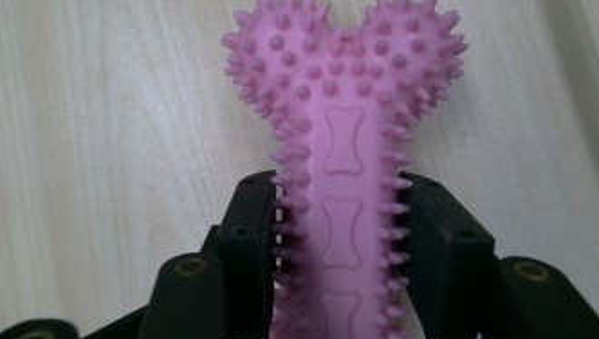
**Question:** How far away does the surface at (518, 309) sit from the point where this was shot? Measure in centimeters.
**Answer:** It's 5.5 cm away.

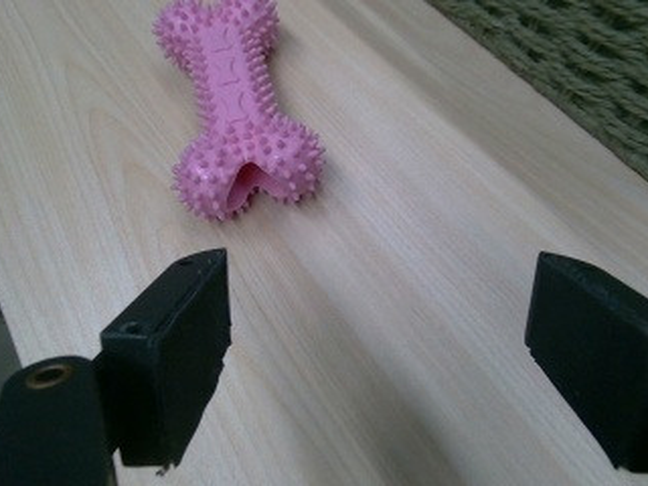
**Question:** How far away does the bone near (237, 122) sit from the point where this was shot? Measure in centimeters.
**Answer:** It's 17.0 cm away.

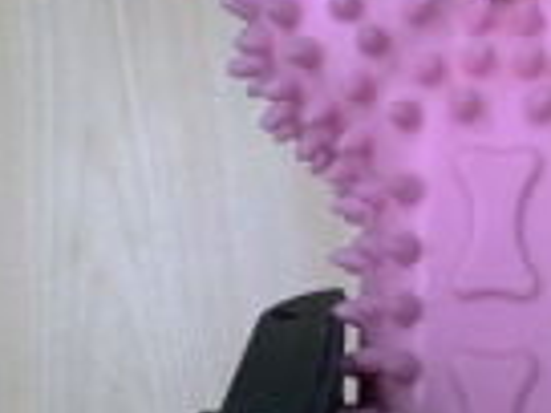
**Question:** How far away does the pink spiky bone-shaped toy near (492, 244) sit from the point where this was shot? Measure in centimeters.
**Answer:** It's 7.1 cm away.

